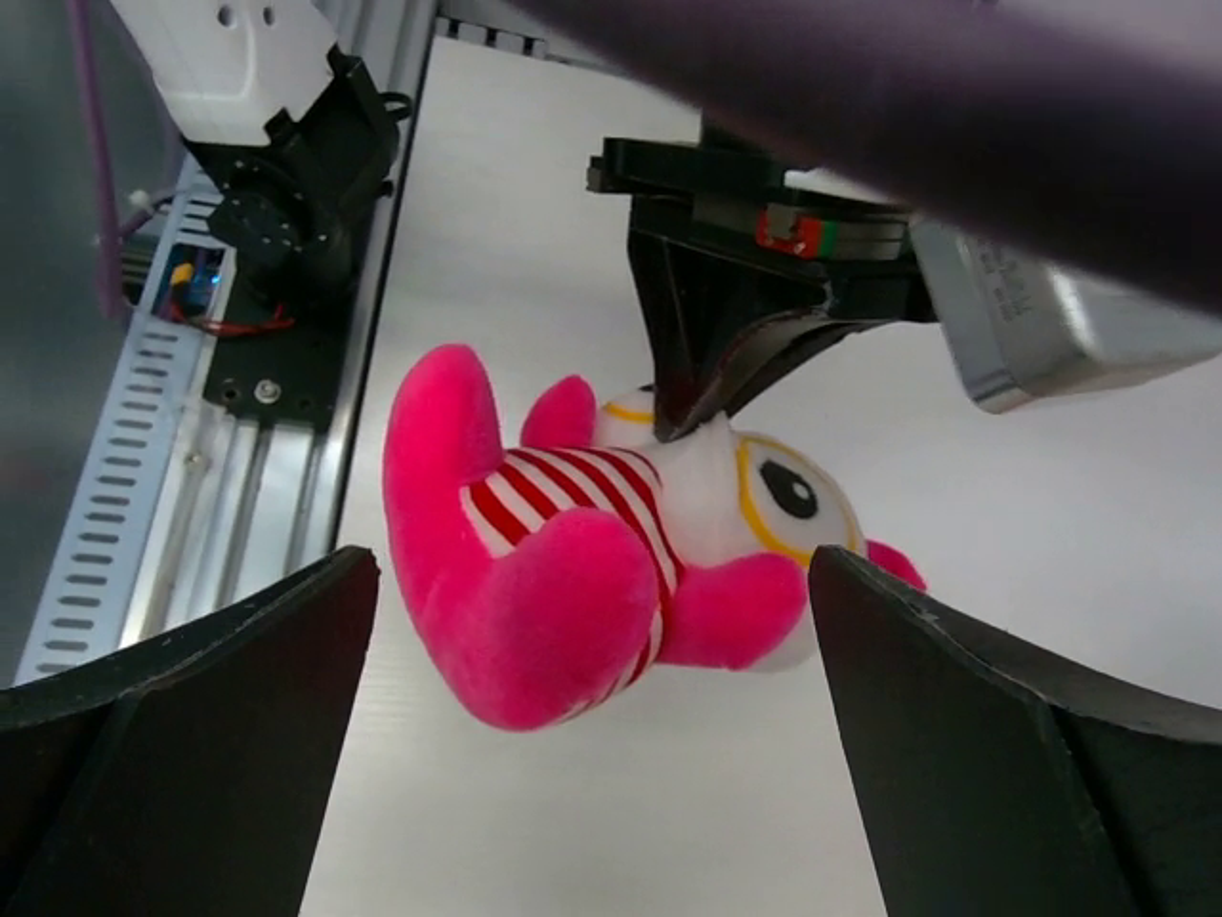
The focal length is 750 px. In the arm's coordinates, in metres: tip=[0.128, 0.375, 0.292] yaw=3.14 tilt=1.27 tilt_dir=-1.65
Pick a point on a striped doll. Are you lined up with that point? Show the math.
Striped doll: pixel (596, 553)
Spot straight below the gripper: (565, 593)
Error right in the picture ≈ 0.006 m
Error up in the picture ≈ 0.009 m
Picture right, in the arm's axes = (cos(yaw), sin(yaw)) = (cos(3.14), sin(3.14)) = (-1.000, 0.002)
Picture up, in the arm's axes = (-sin(yaw), cos(yaw)) = (-0.002, -1.000)
Move = error right × picture right + error up × picture up = 0.006 × (-1.000, 0.002) + 0.009 × (-0.002, -1.000) = (-0.006, -0.009) m
New position = tip + move = (0.128, 0.375) + (-0.006, -0.009) = (0.122, 0.366) m
Length of the move = √((-0.006)² + (-0.009)²) = 0.011 m
Lined up (within 0.02 m)? 0.011 < 0.02, so yes
